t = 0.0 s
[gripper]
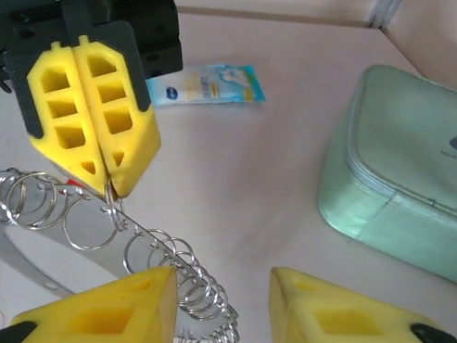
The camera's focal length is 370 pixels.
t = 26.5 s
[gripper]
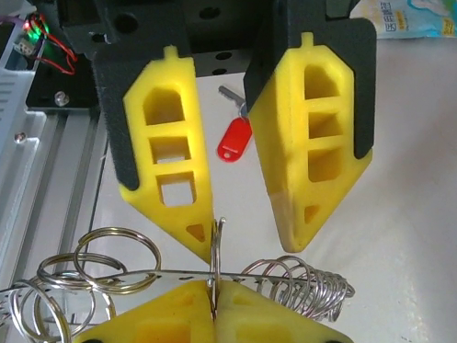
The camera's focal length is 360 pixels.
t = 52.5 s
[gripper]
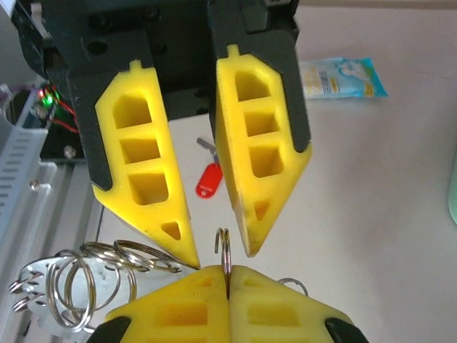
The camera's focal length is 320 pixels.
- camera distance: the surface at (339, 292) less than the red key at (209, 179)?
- Yes.
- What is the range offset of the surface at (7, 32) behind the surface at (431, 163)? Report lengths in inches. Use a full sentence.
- The camera's distance to the surface at (7, 32) is greater than its distance to the surface at (431, 163) by 4.4 inches.
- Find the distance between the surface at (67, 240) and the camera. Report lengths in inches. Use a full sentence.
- The surface at (67, 240) appears at a camera distance of 12.2 inches.
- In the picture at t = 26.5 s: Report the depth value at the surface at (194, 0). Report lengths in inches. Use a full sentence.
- The depth at the surface at (194, 0) is 4.1 inches.
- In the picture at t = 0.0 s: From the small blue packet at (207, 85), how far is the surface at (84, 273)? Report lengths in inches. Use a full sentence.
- The real-world distance between the small blue packet at (207, 85) and the surface at (84, 273) is approximately 11.5 inches.
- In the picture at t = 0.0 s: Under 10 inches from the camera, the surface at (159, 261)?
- Yes.
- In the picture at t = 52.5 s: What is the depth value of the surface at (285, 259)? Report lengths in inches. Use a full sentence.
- The camera is separated from the surface at (285, 259) by 12.2 inches.
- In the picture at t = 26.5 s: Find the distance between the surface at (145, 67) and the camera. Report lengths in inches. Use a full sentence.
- Relative to the camera, the surface at (145, 67) sits at a depth of 3.7 inches.
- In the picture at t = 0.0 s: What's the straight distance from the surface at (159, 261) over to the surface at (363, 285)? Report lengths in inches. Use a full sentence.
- The 3D distance between the surface at (159, 261) and the surface at (363, 285) comes to 11.1 inches.
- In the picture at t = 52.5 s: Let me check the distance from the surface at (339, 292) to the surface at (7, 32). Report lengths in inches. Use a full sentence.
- The surface at (7, 32) lies at a distance from the surface at (339, 292) of about 23.8 inches.
